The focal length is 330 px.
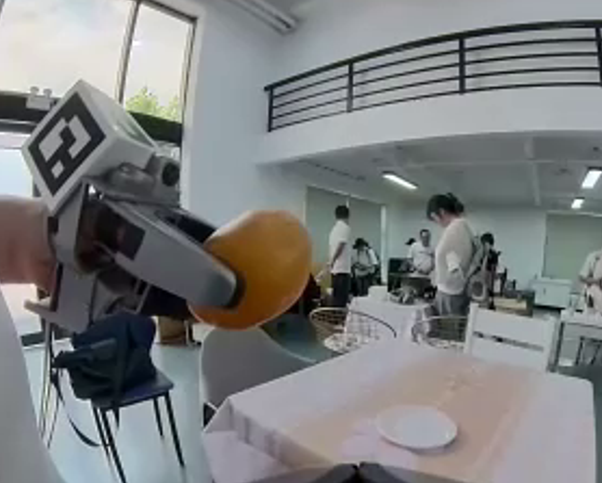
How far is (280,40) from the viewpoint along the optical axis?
5675mm

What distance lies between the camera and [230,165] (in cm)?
524.6

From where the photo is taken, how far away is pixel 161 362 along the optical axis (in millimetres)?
3067

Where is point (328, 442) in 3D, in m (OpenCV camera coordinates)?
(0.037, 0.349, 0.501)

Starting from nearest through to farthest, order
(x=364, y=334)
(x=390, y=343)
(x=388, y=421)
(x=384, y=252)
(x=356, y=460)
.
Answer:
(x=356, y=460) → (x=388, y=421) → (x=390, y=343) → (x=364, y=334) → (x=384, y=252)

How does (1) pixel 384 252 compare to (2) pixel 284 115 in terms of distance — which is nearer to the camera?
(2) pixel 284 115

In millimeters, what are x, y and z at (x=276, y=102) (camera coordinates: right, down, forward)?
(-458, -2337, 5577)

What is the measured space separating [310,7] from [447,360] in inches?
239.63

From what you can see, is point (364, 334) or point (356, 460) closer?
point (356, 460)

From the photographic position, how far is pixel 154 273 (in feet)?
0.62

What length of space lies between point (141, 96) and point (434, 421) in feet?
17.17

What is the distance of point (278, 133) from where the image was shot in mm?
5393

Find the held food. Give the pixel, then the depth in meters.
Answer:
(247, 267), 0.201 meters

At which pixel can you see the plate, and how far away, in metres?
(416,432), 0.496 metres

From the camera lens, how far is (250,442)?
597 mm

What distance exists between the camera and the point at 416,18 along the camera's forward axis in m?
3.89

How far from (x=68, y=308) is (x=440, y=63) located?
4.52 meters

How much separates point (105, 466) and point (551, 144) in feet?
16.84

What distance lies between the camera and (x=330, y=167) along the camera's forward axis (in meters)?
6.39
